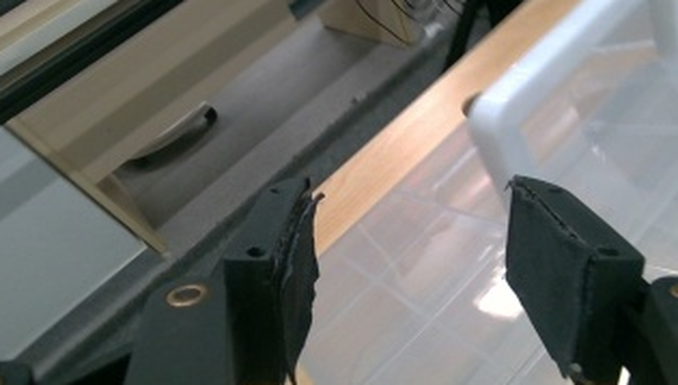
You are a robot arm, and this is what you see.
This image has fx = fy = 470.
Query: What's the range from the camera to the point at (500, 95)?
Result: approx. 14.9 cm
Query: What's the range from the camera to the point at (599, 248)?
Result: approx. 7.1 cm
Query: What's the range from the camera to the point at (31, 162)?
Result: approx. 120.5 cm
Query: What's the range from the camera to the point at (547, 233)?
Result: approx. 8.4 cm
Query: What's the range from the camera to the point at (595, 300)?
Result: approx. 7.1 cm
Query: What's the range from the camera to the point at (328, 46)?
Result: approx. 201.2 cm
